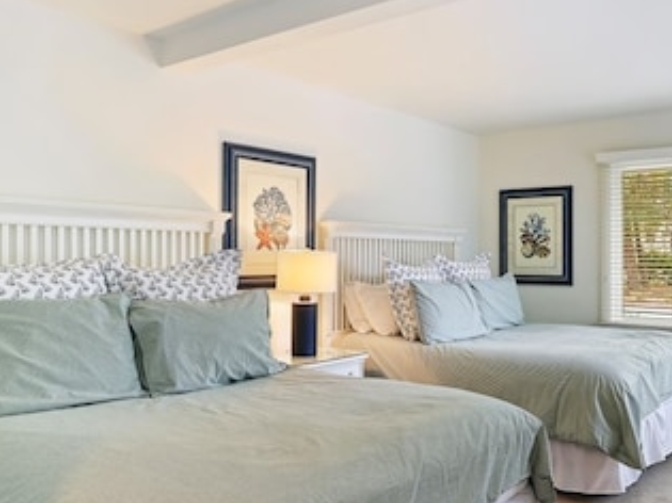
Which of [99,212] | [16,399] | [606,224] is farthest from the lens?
[606,224]

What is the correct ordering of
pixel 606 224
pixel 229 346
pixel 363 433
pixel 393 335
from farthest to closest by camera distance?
1. pixel 606 224
2. pixel 393 335
3. pixel 229 346
4. pixel 363 433

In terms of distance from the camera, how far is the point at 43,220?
3.08 metres

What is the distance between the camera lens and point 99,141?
334cm

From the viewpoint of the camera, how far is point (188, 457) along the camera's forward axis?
5.63 feet

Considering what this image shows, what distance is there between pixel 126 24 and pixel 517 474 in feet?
8.92

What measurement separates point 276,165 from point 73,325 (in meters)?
1.90

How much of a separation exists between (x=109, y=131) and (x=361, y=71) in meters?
1.46

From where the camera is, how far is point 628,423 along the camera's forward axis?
298 cm

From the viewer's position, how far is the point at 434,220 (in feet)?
17.3

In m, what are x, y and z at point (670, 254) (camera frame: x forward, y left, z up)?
(4.63, -2.55, -0.03)

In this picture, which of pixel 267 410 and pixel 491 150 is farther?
pixel 491 150

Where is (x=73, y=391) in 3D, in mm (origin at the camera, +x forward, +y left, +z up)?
(2342, 859, -472)

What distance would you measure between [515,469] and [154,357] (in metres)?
1.39

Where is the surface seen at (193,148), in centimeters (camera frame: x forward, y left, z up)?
(370, 74, 55)

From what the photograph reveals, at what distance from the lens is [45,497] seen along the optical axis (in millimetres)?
1594

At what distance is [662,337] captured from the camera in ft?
13.1

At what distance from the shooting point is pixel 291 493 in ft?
4.93

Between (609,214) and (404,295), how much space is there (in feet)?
6.66

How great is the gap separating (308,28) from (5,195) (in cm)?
146

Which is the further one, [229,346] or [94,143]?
[94,143]

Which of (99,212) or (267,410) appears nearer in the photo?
(267,410)

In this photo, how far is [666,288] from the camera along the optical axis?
4.64 m
